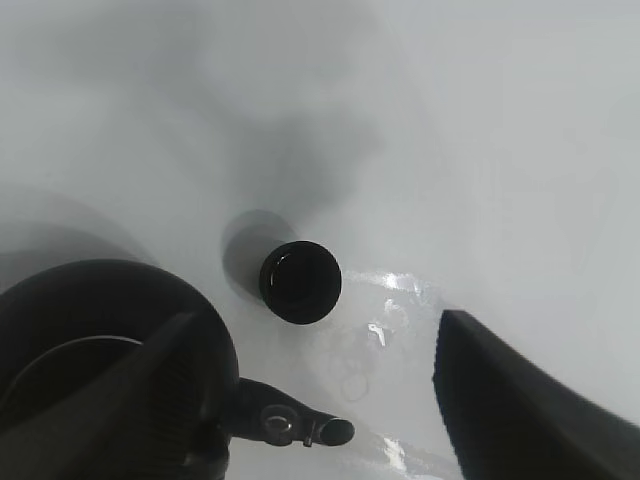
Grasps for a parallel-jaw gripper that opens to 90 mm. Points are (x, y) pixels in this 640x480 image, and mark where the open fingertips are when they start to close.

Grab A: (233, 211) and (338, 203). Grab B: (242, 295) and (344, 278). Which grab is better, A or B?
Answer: B

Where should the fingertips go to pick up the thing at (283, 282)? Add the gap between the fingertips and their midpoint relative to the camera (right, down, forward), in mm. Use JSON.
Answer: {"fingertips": [[290, 337], [298, 226]], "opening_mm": 71, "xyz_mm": [-15, 41, 319]}

